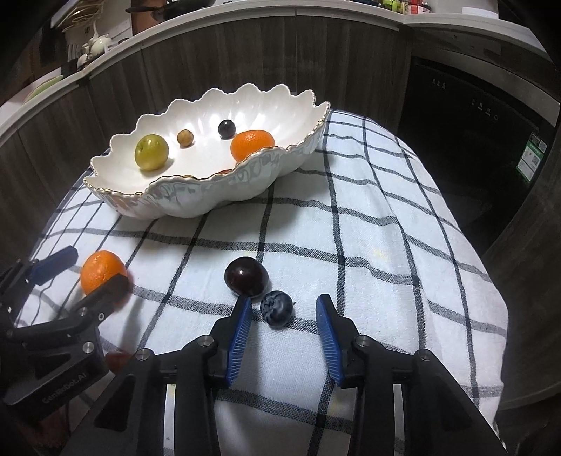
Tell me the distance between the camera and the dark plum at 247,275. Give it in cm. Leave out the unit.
12.8

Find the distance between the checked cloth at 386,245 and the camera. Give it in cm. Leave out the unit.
15.3

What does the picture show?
Black gripper fingers reach around a small dark round item on a cloth-covered table, with more small round items nearby and in a white bowl.

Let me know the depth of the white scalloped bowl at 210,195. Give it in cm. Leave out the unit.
14.0

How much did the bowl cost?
Can't tell from the photo.

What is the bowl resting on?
A white cloth with dark lines.

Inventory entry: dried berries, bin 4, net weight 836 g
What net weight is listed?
The listed net weight is 836 g.

